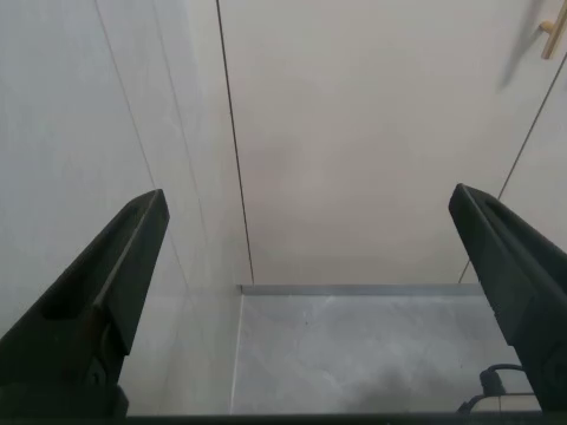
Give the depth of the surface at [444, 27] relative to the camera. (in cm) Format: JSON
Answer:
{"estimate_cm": 42.2}
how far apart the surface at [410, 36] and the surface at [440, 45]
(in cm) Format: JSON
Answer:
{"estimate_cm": 3.8}
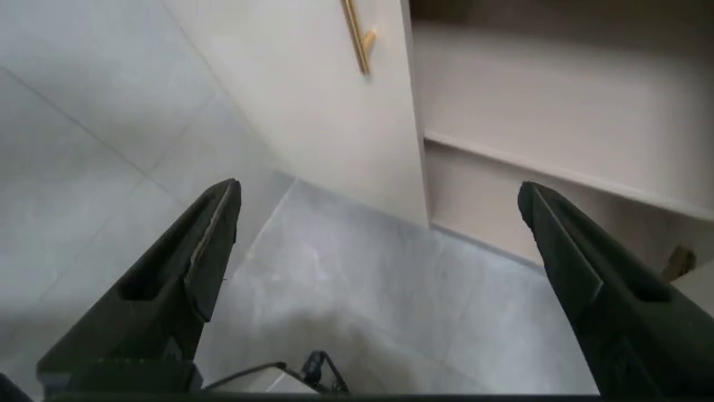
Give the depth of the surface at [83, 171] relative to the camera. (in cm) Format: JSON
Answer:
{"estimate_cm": 55.0}
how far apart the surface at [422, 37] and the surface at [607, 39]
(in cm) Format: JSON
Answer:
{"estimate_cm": 27.8}
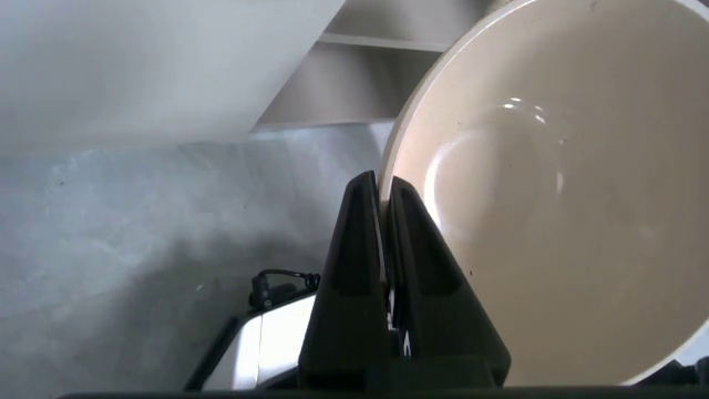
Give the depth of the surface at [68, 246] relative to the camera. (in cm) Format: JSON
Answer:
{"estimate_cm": 57.6}
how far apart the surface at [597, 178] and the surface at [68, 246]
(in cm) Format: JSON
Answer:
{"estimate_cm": 70.9}
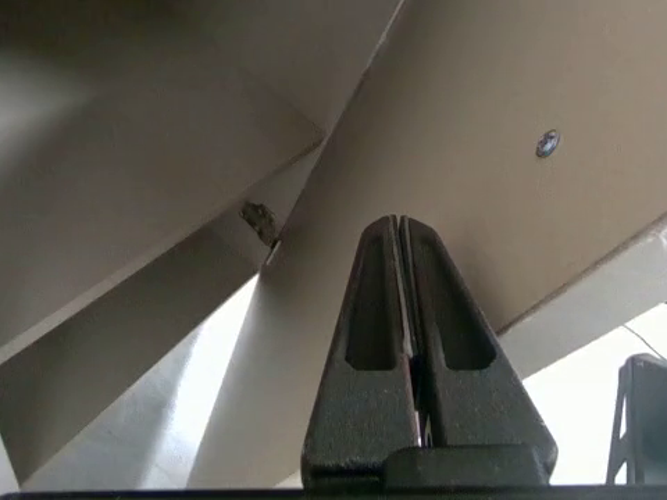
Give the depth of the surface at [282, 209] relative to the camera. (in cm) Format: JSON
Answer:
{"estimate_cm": 60.4}
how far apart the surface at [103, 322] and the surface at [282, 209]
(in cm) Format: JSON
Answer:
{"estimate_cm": 25.6}
